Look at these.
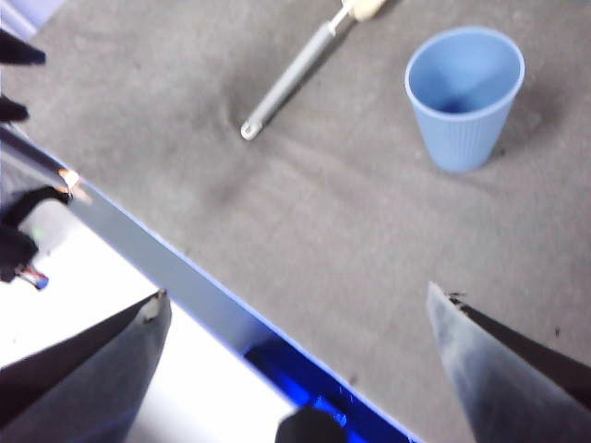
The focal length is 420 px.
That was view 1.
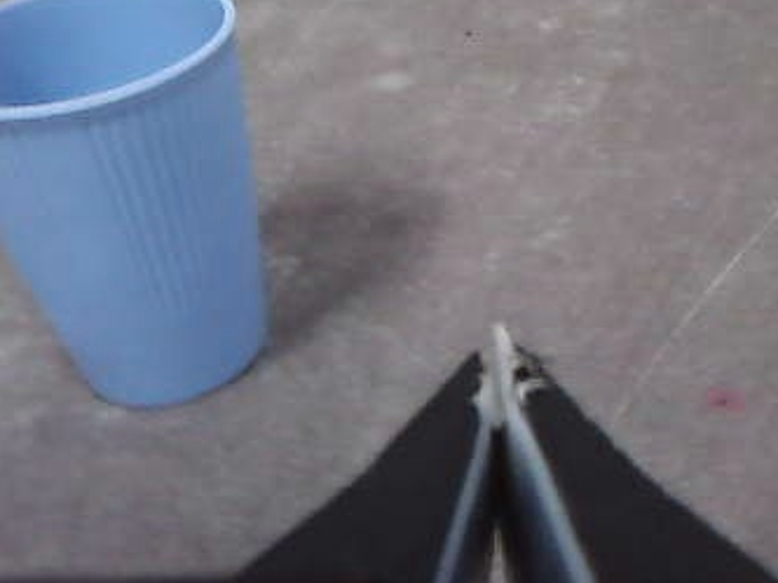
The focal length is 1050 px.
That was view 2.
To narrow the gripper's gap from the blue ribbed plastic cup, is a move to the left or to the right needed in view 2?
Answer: left
